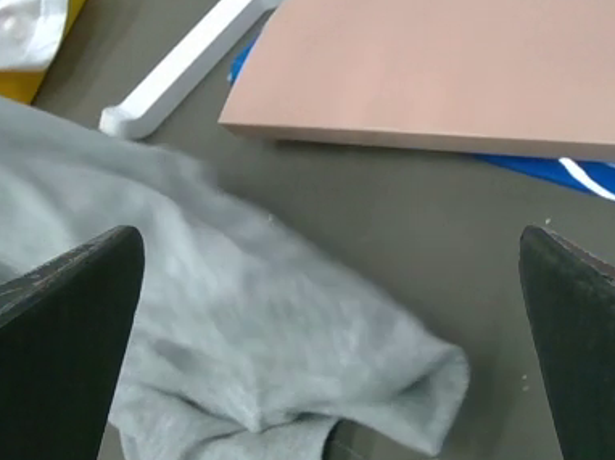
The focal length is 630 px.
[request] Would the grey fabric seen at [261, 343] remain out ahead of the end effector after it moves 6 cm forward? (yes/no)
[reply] no
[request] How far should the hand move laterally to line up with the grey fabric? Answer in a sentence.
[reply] It comes to 3.4 cm left.
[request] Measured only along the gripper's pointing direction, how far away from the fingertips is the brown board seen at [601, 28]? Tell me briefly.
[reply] Something like 20.9 cm.
